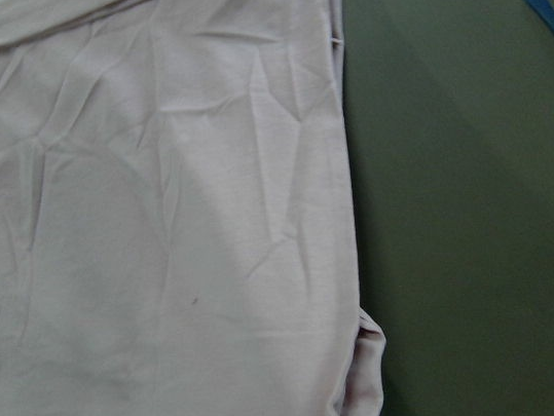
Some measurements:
[request] Is the camera more than 61 cm away from point (52, 404)? True or false?
[reply] false
[request] Please estimate how far point (494, 280) lies from point (306, 204). Tell me briefly.
[reply] Somewhere around 10.6 cm.
[request] please estimate depth for point (306, 204)
Tell me briefly.
[reply] That's 26.0 cm.
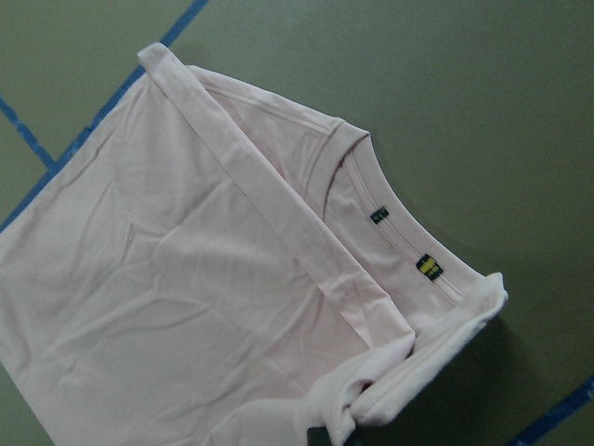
[request] Is the camera more than 20 cm away from point (39, 203)? True or false?
[reply] true
[request] Please estimate how far point (427, 27) lies from point (290, 140). Tell me briefly.
[reply] Somewhere around 12.7 cm.
[request] please estimate depth for point (188, 217)
Tell me briefly.
[reply] That's 35.2 cm.
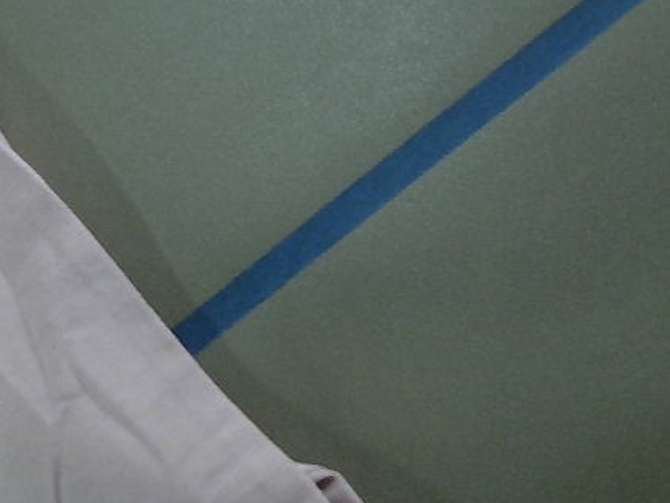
[request] Is the camera more than 10 cm away from point (214, 462)? True or false?
[reply] true
[request] Please estimate how far point (651, 484) lies from point (539, 217). Tell me briefly.
[reply] Somewhere around 6.4 cm.
[request] please estimate depth for point (662, 291)
Tell me briefly.
[reply] That's 16.8 cm.
